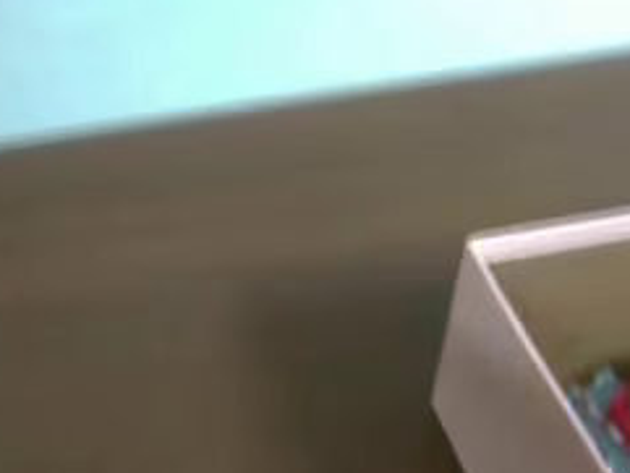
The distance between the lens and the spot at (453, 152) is 55.7 centimetres.
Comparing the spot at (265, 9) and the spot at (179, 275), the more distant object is the spot at (265, 9).
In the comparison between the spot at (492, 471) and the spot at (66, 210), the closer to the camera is the spot at (492, 471).
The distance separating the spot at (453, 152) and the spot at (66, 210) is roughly 24.4 centimetres.
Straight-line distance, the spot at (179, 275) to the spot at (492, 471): 19.8 centimetres.
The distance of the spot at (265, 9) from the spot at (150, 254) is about 17.7 centimetres.
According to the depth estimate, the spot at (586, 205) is 52.1 centimetres from the camera.
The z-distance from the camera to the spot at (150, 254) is 48.1 centimetres.
